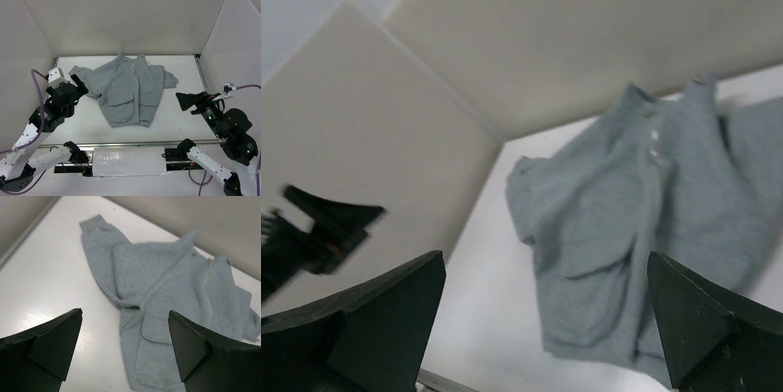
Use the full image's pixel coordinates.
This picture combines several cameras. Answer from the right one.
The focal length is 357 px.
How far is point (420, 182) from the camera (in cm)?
98.9
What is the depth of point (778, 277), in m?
0.462
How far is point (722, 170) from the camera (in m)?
0.540
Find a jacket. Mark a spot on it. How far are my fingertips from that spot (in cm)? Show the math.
Where the fingertips would meet: pixel (544, 260), depth ≈ 14.9 cm
Jacket: pixel (650, 227), depth ≈ 56.8 cm
Ahead = object depth - fingertip depth = 56.8 - 14.9 = 41.9 cm
Right of the fingertips ≈ 15.3 cm
Down from the fingertips ≈ 0.0 cm
Total distance = sqrt(ahead^2 + right^2 + down^2) = sqrt(41.9^2 + 15.3^2 + 0.0^2) = 44.6 cm
